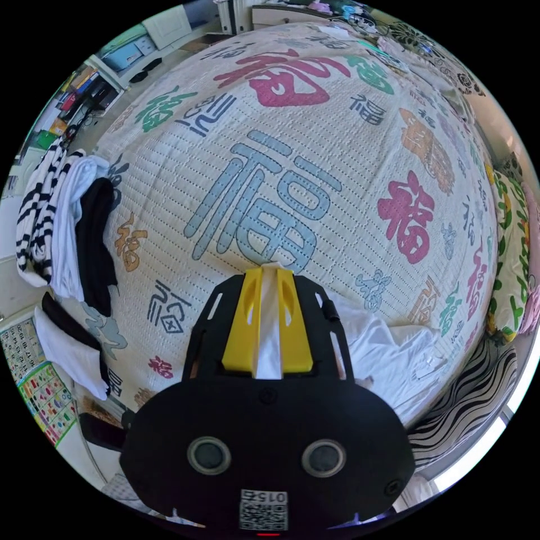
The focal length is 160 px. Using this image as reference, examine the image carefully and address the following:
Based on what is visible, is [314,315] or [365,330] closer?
[314,315]

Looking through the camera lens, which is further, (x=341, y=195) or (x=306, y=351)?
(x=341, y=195)

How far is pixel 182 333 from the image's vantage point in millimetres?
167

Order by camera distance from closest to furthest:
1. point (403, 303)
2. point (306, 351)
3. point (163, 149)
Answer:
point (306, 351), point (163, 149), point (403, 303)

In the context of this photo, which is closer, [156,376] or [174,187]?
[174,187]

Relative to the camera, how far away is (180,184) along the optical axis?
5.42 inches

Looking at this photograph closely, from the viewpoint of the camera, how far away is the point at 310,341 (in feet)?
0.220

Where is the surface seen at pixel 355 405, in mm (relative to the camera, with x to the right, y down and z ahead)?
(30, 46, 38)

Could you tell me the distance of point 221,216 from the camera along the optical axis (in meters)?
0.147

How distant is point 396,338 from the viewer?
169 millimetres

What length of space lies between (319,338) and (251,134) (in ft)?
0.642

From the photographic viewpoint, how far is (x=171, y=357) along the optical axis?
6.90 inches

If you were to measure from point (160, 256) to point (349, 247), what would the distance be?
0.206 m

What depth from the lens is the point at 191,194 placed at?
0.462ft

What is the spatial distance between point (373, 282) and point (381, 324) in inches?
2.16

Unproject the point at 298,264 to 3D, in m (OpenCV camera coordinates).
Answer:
(0.031, -0.010, 0.159)

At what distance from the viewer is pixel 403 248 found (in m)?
0.158

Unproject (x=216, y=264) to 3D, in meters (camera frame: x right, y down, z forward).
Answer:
(-0.052, -0.010, 0.155)

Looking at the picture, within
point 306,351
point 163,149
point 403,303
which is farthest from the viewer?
point 403,303

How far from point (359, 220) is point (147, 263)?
0.245 meters

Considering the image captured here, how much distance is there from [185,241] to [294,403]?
16.2 centimetres

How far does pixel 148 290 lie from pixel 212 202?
0.128 m

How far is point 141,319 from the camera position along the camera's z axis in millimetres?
166
